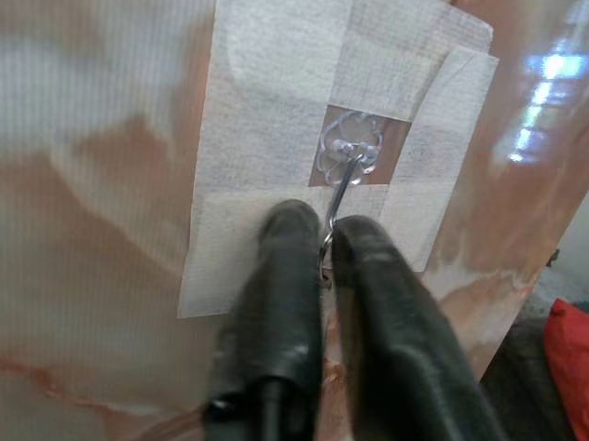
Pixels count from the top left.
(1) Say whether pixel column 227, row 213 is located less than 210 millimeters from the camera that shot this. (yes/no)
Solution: yes
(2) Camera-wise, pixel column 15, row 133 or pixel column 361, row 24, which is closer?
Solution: pixel column 15, row 133
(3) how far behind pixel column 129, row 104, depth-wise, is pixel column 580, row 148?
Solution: approximately 99 millimeters
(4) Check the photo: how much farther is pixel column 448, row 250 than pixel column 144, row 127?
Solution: approximately 80 millimeters
